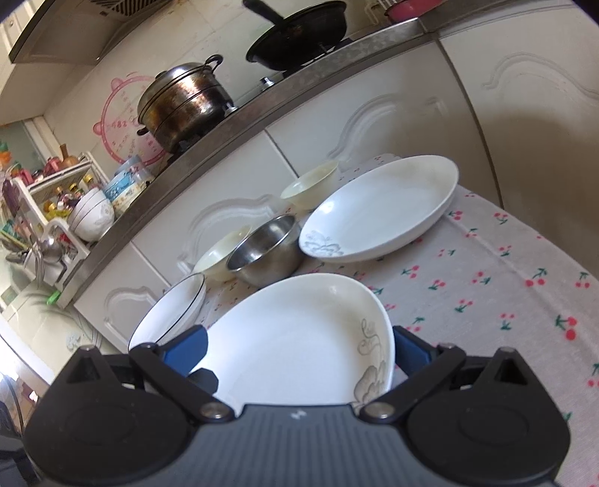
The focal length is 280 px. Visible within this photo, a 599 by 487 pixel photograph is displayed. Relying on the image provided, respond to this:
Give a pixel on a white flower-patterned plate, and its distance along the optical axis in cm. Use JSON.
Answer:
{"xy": [295, 337], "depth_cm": 17.4}

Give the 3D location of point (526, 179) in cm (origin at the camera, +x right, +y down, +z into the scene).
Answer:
(40.5, -14.8, 35.5)

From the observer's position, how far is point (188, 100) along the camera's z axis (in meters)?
0.54

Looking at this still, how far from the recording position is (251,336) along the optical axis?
18.5cm

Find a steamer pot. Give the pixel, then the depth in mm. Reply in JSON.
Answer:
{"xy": [184, 105], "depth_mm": 541}

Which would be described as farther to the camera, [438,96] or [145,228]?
[145,228]

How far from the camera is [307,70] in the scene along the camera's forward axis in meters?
0.36

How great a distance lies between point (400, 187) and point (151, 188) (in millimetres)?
420

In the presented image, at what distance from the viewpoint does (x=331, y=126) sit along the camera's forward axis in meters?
0.43

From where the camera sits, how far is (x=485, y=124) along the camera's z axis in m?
0.39

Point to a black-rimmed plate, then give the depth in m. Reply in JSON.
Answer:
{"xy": [172, 311], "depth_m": 0.408}

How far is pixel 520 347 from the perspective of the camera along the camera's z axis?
0.306 feet

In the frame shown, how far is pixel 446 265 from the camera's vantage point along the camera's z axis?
0.544ft

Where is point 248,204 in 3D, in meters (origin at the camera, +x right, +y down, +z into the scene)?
(-0.092, -0.107, 0.501)

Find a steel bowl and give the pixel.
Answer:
(265, 251)

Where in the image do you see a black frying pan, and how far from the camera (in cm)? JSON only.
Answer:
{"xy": [299, 33], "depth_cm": 43.9}

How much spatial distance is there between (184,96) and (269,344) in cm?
61.9

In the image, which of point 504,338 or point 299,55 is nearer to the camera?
point 504,338

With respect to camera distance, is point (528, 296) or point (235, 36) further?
point (235, 36)

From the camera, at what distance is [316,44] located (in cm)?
47.9

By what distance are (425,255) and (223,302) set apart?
0.782 feet

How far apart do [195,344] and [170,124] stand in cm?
63.8
